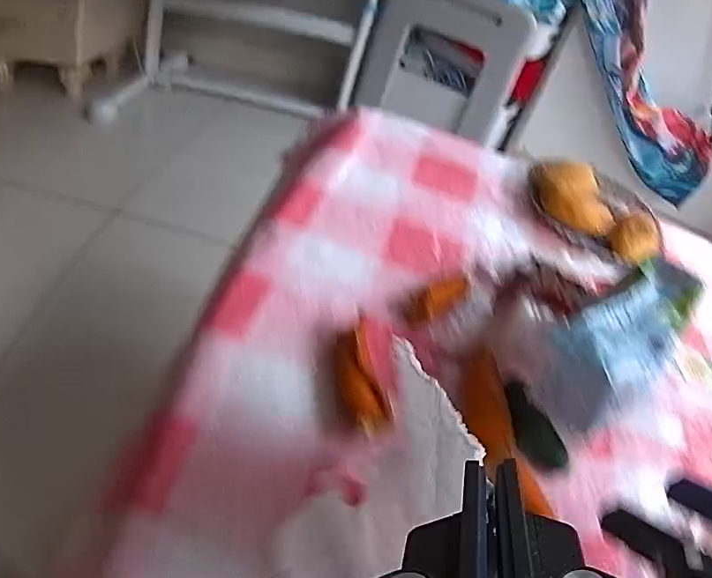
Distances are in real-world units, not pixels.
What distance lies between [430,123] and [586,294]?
1059mm

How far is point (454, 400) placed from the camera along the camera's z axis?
29.7 centimetres

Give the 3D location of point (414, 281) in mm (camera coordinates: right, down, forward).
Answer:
(39, -5, 365)

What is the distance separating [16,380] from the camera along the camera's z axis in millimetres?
708

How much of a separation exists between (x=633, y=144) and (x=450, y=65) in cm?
48.7

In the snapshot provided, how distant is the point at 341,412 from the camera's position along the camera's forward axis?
0.909ft

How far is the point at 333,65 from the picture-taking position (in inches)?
57.73

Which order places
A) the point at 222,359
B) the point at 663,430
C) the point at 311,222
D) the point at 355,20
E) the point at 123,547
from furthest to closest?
the point at 355,20 > the point at 311,222 > the point at 663,430 > the point at 222,359 > the point at 123,547

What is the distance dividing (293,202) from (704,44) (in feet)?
3.845

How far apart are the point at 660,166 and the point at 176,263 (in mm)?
1131

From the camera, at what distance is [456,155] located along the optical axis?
50.7 centimetres

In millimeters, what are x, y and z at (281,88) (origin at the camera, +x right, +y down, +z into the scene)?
(-234, -578, 1499)

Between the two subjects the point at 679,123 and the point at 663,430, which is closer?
the point at 663,430

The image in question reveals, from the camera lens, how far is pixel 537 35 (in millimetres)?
1064

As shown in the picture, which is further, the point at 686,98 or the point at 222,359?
the point at 686,98

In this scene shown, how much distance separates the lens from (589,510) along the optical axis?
0.259 m

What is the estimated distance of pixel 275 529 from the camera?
0.222 metres
